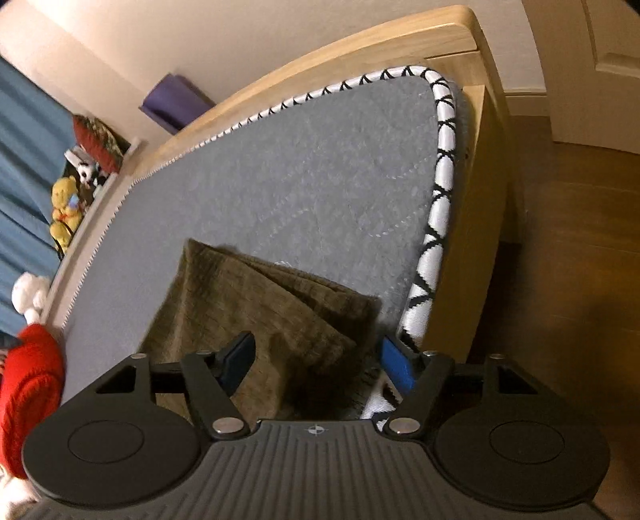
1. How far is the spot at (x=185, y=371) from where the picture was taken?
8cm
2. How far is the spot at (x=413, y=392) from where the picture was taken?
7cm
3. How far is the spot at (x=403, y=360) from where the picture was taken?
10cm
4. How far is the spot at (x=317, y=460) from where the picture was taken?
5cm
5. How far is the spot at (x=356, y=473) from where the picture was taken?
4cm
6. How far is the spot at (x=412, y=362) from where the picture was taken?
9cm
